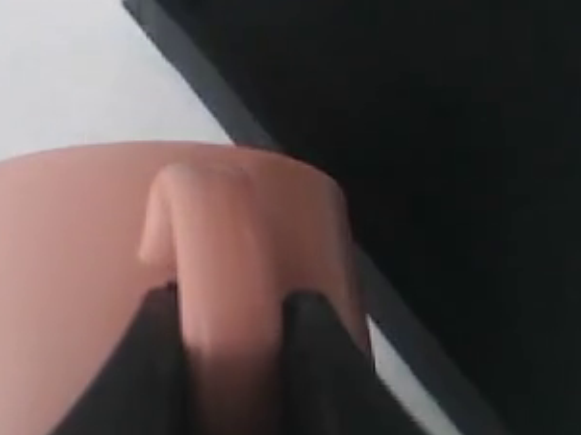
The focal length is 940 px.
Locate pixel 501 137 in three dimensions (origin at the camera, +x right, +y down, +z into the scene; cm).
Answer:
(7.3, -2.8, 33.3)

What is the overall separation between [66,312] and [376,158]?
200 mm

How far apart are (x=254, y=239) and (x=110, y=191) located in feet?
0.096

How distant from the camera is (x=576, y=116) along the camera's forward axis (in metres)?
0.346

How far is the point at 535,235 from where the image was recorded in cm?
31.2

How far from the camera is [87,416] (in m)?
0.087

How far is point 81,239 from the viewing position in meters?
0.132

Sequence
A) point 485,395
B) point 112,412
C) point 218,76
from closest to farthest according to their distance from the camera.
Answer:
point 112,412 < point 485,395 < point 218,76

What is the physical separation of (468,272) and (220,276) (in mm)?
197

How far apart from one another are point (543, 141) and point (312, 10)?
0.312 feet

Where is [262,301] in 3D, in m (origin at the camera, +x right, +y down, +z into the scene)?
(-0.003, 0.010, 0.111)

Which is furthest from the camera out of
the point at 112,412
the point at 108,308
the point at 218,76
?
the point at 218,76

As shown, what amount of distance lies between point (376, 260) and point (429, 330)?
0.084 feet

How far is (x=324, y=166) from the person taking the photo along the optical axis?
309mm

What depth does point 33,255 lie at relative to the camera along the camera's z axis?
13.2 centimetres

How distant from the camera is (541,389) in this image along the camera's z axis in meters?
0.280

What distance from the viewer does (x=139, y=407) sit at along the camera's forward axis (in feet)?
0.292

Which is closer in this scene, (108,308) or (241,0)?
(108,308)

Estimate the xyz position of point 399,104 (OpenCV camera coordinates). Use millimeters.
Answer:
(38, -39, 332)

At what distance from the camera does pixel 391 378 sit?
0.965 feet

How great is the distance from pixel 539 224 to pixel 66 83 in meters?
0.170

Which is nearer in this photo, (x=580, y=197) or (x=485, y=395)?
(x=485, y=395)

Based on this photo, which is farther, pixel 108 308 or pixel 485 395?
pixel 485 395
